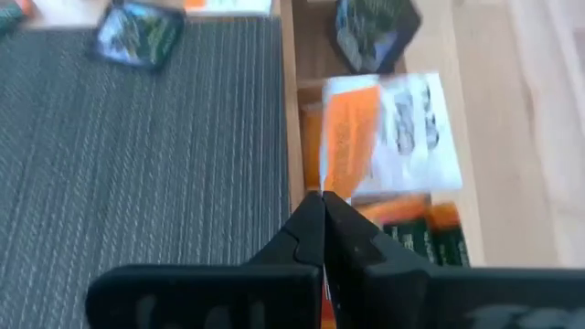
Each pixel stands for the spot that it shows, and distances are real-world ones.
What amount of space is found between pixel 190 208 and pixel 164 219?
0.021 metres

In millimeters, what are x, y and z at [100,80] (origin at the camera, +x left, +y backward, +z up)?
(169, -260, 74)

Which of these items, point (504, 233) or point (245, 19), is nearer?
point (504, 233)

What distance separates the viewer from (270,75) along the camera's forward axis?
9.85 inches

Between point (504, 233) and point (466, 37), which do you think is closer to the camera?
point (504, 233)

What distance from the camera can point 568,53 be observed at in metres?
0.239

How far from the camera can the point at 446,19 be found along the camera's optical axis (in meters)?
0.256

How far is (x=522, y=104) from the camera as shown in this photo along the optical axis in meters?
0.230

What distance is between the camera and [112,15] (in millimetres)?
280

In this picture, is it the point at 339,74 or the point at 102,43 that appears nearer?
the point at 339,74

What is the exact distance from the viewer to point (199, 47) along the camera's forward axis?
0.867 feet

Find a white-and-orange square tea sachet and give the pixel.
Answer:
[388, 135]

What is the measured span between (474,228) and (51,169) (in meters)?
0.326

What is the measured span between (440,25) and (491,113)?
89 millimetres

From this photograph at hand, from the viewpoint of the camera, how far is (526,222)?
20.5 centimetres

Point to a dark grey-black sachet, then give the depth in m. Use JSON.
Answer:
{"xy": [375, 29], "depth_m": 0.188}

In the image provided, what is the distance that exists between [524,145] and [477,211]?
65 mm

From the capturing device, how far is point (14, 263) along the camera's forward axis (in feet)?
0.712

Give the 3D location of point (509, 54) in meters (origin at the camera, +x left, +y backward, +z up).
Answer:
(-0.180, -0.243, 0.091)
